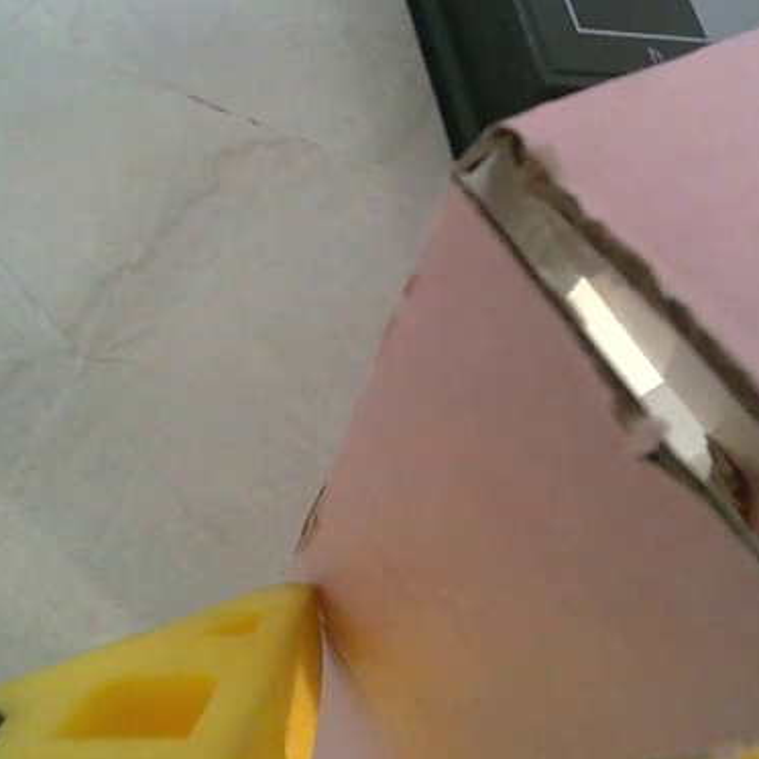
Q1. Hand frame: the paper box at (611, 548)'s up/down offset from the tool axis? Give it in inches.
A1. The vertical component of the paper box at (611, 548)'s offset from the gripper axis, in the wrist image, is 1.5 in up.

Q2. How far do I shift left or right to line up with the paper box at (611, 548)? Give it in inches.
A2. Relative to the jaws, the side-to-side position of the paper box at (611, 548) is 0.4 in to the right.

